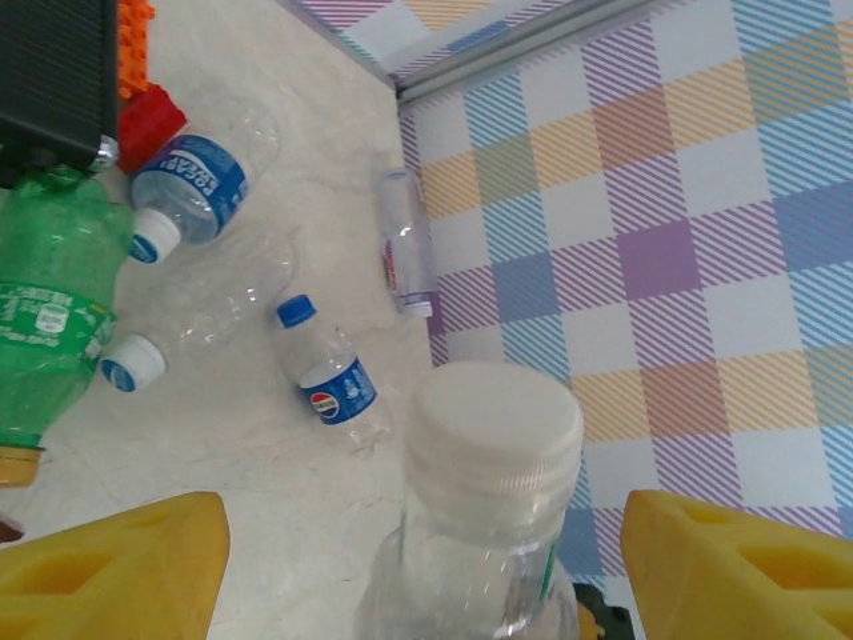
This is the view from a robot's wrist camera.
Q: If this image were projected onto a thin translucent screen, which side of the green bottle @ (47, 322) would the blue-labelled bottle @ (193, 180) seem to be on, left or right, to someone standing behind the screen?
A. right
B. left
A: B
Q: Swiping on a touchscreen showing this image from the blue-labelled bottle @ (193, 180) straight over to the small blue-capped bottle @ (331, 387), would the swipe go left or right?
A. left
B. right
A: B
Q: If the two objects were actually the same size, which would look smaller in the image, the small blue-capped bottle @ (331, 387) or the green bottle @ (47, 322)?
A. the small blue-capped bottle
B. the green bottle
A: A
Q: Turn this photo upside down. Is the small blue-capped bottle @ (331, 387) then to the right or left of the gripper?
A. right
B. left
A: A
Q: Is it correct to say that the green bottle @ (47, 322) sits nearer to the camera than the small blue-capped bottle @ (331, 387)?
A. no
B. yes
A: B
